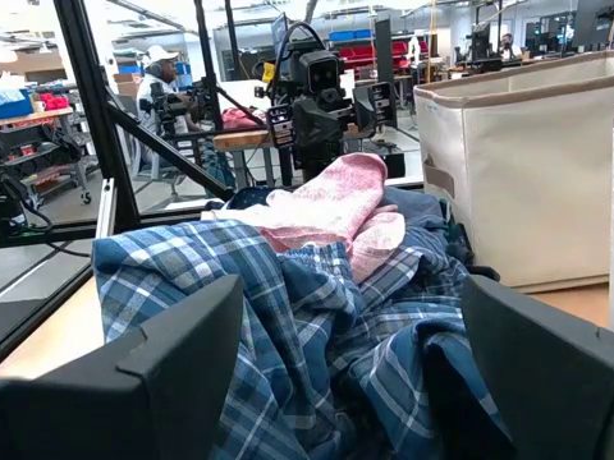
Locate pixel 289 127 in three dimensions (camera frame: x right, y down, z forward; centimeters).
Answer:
(-2.4, -14.4, 58.1)

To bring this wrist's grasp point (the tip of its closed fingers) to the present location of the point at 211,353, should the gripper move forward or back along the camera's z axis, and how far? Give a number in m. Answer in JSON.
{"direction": "back", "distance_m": 0.026}

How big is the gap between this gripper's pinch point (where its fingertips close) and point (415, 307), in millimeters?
174

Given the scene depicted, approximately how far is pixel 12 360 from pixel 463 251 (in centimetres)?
48.0

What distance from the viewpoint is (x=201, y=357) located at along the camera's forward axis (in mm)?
77

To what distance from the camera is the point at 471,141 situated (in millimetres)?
381

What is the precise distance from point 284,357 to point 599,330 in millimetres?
139

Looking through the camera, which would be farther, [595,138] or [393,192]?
[393,192]

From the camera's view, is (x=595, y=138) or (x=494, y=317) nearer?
(x=494, y=317)

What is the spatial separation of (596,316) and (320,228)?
0.28 m

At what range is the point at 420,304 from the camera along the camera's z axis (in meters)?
0.27

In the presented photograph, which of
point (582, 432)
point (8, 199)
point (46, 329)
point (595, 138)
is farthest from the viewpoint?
point (8, 199)

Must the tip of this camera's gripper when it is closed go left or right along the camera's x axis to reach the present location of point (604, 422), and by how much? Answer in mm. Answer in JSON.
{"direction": "right", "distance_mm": 32}

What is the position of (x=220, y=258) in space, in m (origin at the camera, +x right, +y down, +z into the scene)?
(-0.038, 0.013, 0.186)

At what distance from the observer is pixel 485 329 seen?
9.3cm

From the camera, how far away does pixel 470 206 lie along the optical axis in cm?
40.7

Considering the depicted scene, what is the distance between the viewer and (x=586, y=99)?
348mm

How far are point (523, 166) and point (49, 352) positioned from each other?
514mm

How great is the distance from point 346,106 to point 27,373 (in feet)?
1.60

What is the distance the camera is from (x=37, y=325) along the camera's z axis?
0.51m

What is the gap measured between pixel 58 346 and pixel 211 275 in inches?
14.58

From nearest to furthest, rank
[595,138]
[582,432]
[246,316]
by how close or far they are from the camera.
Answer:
1. [582,432]
2. [246,316]
3. [595,138]

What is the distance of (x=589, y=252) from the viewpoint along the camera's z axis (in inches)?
15.92

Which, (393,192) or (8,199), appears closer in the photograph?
(393,192)

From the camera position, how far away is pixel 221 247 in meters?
0.19

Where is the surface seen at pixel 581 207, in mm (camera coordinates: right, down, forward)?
(264, -22, 389)

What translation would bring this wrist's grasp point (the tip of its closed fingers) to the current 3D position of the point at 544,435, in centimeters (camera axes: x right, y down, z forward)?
(3.1, 1.9, -3.4)
